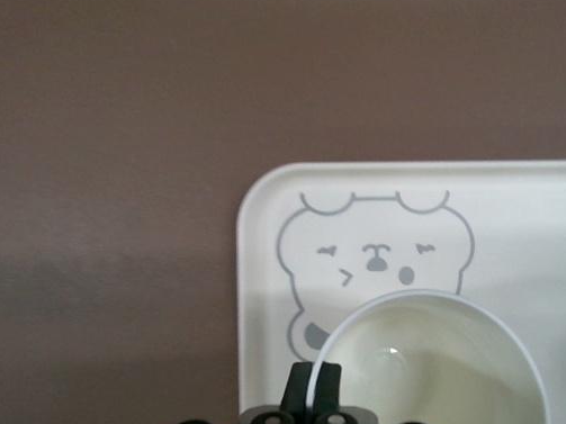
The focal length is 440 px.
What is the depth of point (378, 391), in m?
0.214
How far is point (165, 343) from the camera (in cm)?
22.5
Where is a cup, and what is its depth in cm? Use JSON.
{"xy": [424, 358], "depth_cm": 21.0}
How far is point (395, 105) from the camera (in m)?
0.232
